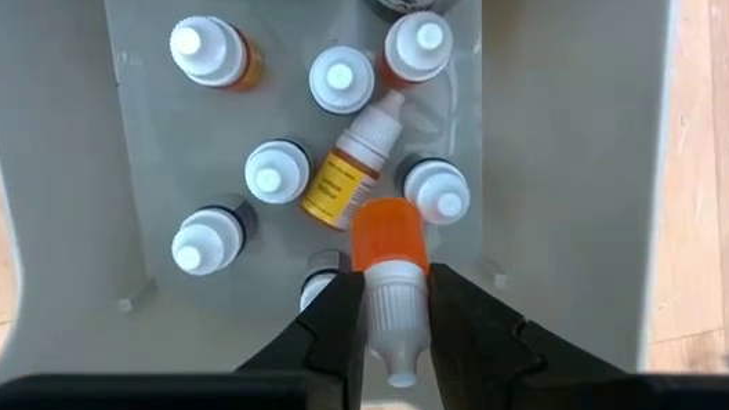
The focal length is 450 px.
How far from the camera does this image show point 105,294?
13.4 cm

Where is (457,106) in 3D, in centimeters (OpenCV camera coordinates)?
(3.2, -3.3, 15.3)

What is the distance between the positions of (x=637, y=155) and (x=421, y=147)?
3.06 inches

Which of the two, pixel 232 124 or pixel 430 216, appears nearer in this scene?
pixel 430 216

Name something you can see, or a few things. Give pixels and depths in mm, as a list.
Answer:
- orange food coloring bottle (388, 236): 111 mm
- grey tray (32, 162): 107 mm

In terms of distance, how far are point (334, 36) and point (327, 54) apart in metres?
0.037

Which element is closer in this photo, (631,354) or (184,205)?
(631,354)

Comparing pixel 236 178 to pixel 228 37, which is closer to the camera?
pixel 228 37

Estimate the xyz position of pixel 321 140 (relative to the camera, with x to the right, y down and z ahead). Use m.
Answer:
(-0.015, -0.022, 0.154)

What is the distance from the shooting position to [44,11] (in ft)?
0.376

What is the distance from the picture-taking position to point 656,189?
8.3 cm

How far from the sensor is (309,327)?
0.236 feet

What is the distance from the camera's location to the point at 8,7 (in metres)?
0.103

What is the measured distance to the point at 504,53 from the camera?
0.137 meters

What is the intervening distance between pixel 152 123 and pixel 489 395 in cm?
13.5

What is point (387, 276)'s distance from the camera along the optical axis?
10.0cm

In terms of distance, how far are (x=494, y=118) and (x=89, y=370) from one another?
0.464 ft

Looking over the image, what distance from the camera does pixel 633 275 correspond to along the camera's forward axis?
9.0cm
